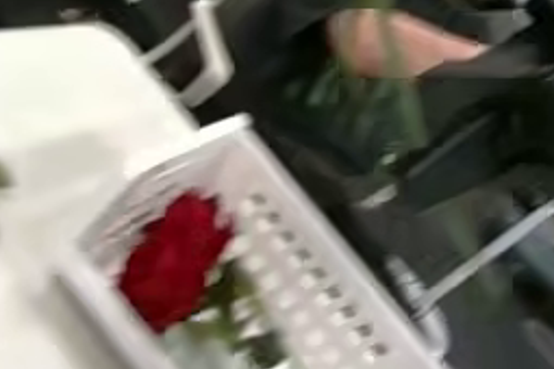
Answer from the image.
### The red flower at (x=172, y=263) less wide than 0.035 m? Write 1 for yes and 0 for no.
0

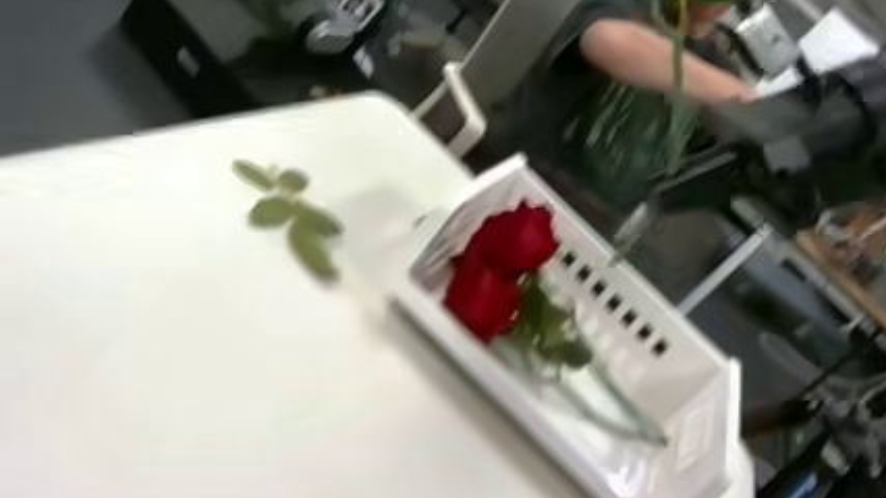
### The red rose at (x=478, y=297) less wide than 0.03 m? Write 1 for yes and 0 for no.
0

